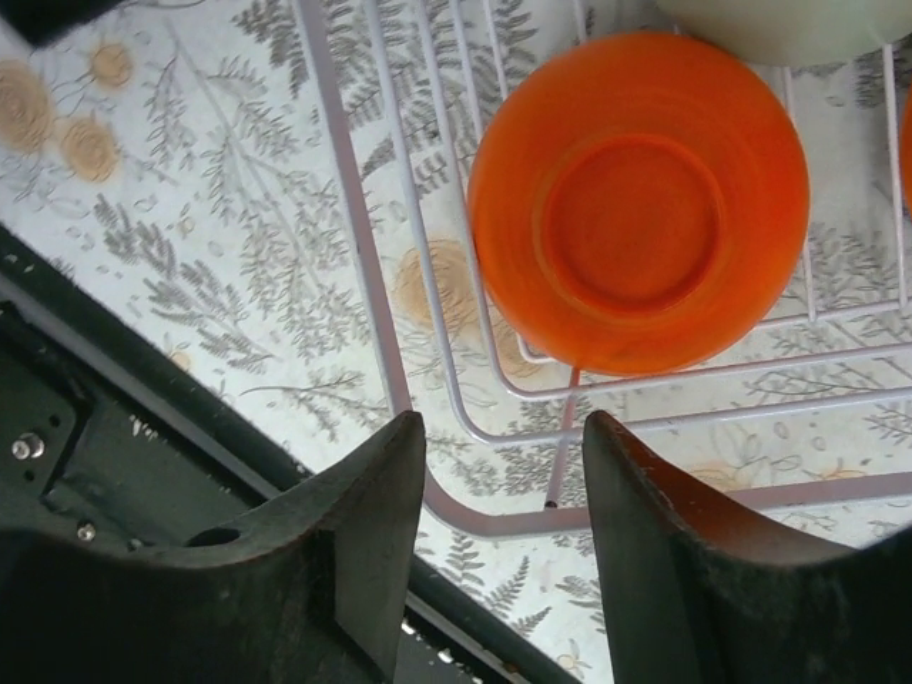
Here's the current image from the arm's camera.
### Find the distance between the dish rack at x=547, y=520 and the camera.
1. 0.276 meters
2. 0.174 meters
1. 0.276 meters

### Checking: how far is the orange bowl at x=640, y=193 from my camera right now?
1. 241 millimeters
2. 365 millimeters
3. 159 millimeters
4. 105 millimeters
3. 159 millimeters

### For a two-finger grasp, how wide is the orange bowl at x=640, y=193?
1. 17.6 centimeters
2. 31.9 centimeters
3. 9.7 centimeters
3. 9.7 centimeters

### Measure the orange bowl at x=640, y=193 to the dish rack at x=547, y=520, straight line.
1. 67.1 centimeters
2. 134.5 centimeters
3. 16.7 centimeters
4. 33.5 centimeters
3. 16.7 centimeters

